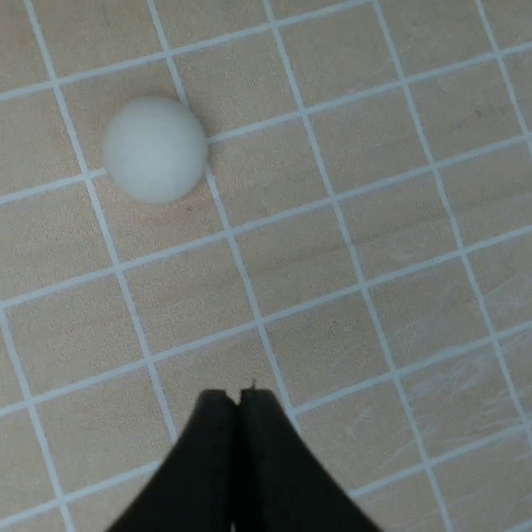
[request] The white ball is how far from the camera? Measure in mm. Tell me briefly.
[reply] Roughly 240 mm.
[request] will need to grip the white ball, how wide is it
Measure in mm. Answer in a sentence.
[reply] It measures about 39 mm.
